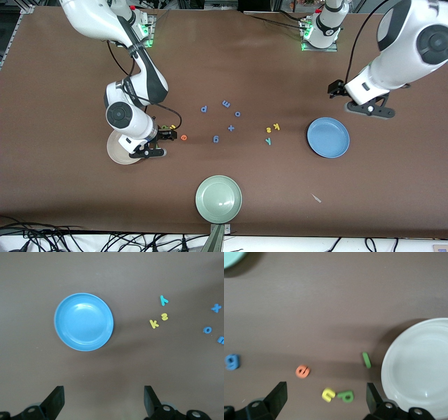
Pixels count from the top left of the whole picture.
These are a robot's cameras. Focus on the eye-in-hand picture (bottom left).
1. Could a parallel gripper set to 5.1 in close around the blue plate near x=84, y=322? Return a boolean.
False
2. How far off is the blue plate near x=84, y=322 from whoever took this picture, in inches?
18.6 in.
